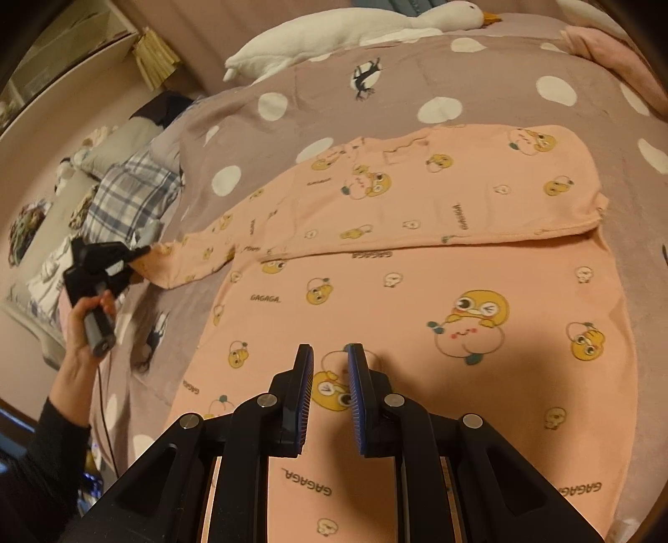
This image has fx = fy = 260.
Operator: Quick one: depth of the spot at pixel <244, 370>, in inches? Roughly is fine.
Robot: Maybe 7 in.
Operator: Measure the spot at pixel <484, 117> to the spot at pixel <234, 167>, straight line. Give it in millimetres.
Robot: Around 444 mm.
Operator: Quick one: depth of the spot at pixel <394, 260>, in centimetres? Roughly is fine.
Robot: Its depth is about 18 cm.
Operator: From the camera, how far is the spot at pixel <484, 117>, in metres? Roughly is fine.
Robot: About 0.23 m from the camera.
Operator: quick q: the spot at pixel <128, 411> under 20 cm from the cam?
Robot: no
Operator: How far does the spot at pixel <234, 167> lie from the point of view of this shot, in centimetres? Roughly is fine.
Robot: I'd say 45 cm.
